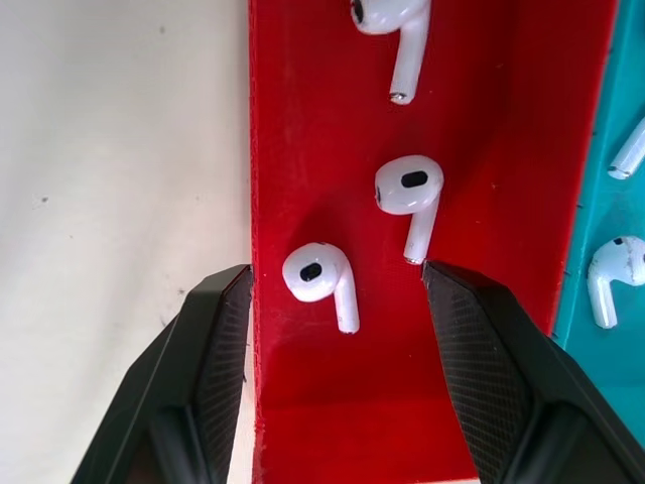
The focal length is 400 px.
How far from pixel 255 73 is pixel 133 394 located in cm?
9.4

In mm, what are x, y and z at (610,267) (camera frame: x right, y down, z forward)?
(106, 9, 140)

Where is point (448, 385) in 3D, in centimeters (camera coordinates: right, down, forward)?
(3.0, 3.3, 9.0)

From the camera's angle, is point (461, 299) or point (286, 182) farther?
point (286, 182)

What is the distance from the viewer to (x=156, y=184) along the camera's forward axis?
0.452 ft

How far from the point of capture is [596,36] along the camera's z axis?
0.323 feet

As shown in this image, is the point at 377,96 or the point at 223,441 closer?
the point at 223,441

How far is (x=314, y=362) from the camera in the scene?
0.149 metres

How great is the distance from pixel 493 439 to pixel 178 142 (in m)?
0.122

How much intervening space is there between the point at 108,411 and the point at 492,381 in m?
0.063

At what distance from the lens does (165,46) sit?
0.124 metres

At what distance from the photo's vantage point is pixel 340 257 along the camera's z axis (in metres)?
0.129

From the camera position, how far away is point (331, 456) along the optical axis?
0.128 meters

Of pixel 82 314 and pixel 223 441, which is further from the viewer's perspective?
pixel 82 314

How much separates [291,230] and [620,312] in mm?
134

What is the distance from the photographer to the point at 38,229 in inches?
5.43

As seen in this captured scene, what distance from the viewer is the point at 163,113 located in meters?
0.131

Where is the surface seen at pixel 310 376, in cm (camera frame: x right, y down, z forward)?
(-0.2, 5.1, 15.0)

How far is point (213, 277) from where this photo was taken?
88 millimetres

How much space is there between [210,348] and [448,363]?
0.176 feet

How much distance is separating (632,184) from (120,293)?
0.623 ft
